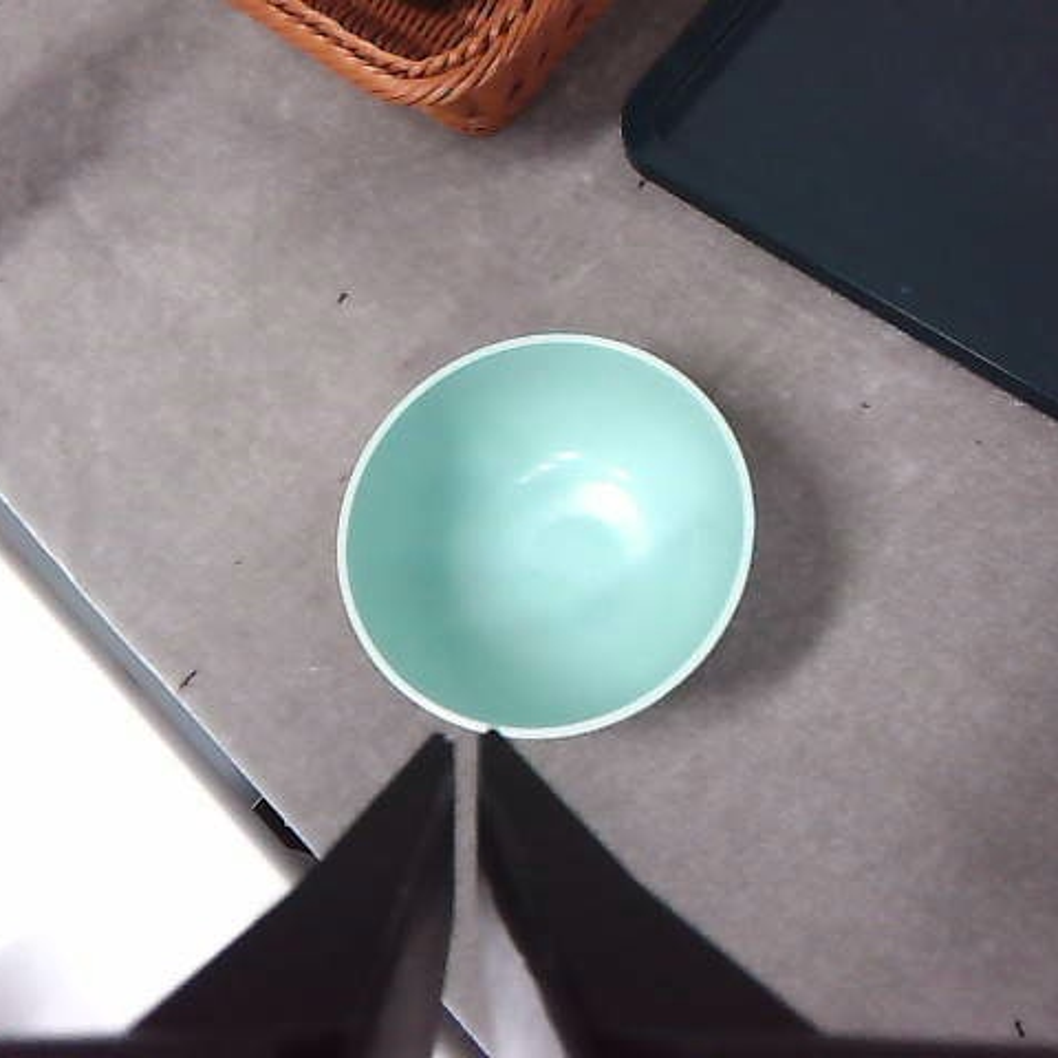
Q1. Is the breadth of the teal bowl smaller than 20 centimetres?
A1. yes

